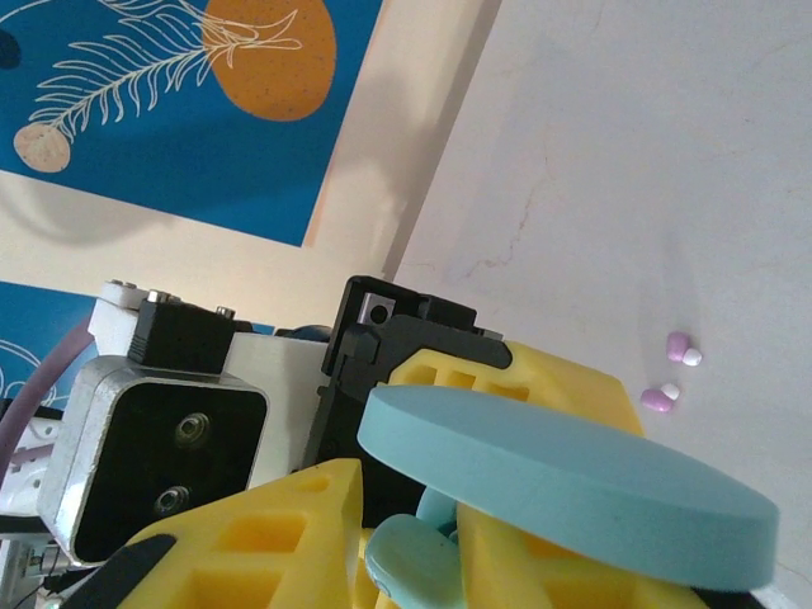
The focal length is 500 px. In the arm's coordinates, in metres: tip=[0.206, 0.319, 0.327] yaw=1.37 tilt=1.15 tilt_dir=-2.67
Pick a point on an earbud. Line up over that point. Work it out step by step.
Earbud: pixel (425, 577)
Going straight down, the gripper lands: right of the picture
Gap right in the picture ≈ 0.004 m
Gap up in the picture ≈ -0.015 m
Picture right, in the arm's axes = (cos(yaw), sin(yaw)) = (cos(1.37), sin(1.37)) = (0.199, 0.980)
Picture up, in the arm's axes = (-sin(yaw), cos(yaw)) = (-0.980, 0.199)
Move = gap right · picture right + gap up · picture up = 0.004 · (0.199, 0.980) + (-0.015) · (-0.980, 0.199) = (0.015, 0.001) m
Target = tip + move = (0.206, 0.319) + (0.015, 0.001) = (0.221, 0.320) m
Distance to move = √(0.015² + 0.001²) = 0.015 m
Lined up before the move (within 0.02 m)? 0.015 < 0.02, so yes
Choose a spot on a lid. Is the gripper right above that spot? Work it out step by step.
Lid: pixel (571, 476)
Going straight down, the gripper lands: right of the picture
Gap right in the picture ≈ 0.044 m (as if seen from straight overhead; perspective puts the point's pixel left of the landing spot)
Gap up in the picture ≈ 0.001 m
Picture right, in the arm's axes = (cos(yaw), sin(yaw)) = (cos(1.37), sin(1.37)) = (0.199, 0.980)
Picture up, in the arm's axes = (-sin(yaw), cos(yaw)) = (-0.980, 0.199)
Move = gap right · picture right + gap up · picture up = 0.044 · (0.199, 0.980) + 0.001 · (-0.980, 0.199) = (0.008, 0.043) m
Target = tip + move = (0.206, 0.319) + (0.008, 0.043) = (0.214, 0.362) m
Distance to move = √(0.008² + 0.043²) = 0.044 m
Lined up (within 0.02 m)? 0.044 ≥ 0.02, so no
